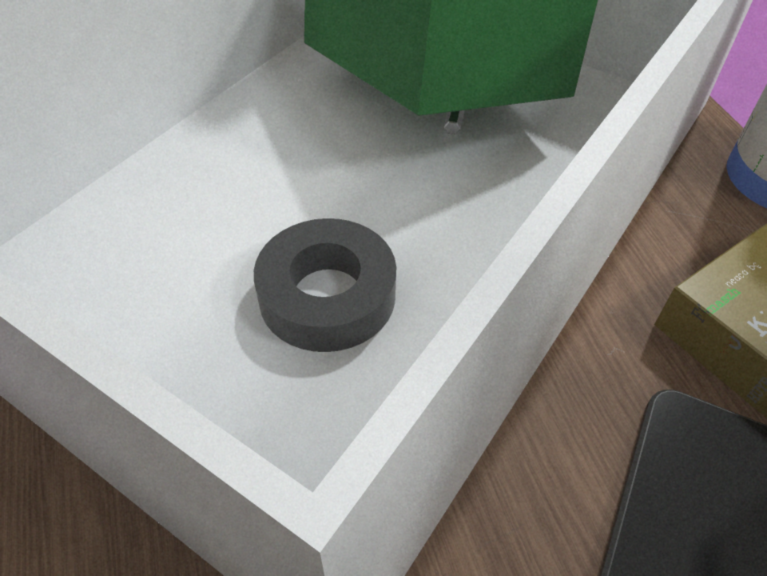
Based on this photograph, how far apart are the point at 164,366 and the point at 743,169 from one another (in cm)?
31.5

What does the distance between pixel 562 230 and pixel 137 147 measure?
0.276 metres

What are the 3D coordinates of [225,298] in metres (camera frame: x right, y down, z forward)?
(-0.074, 0.005, 0.314)

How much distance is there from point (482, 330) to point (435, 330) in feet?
0.472

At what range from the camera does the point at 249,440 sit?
26.8 centimetres

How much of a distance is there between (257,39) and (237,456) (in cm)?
34.6

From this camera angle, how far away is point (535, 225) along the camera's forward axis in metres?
0.182

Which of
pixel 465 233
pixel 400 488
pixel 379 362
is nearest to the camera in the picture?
pixel 400 488

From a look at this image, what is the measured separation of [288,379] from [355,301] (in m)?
0.044

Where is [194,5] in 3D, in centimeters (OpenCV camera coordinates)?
(-10.4, -15.5, 36.7)

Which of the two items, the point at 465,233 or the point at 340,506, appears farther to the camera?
the point at 465,233

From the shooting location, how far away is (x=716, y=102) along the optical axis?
421mm

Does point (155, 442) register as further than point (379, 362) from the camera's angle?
No

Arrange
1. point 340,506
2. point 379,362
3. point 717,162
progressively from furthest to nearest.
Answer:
1. point 717,162
2. point 379,362
3. point 340,506

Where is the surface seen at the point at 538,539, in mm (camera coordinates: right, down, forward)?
(57, 93, 248)

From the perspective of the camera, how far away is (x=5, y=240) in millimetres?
334

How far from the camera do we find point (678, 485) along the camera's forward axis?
0.829 ft

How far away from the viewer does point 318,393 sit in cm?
28.2

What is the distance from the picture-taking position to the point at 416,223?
34.6cm

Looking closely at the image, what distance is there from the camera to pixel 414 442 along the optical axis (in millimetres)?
153

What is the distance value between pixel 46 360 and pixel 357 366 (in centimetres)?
14.7

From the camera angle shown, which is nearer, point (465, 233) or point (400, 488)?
point (400, 488)

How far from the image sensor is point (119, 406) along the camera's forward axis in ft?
0.487
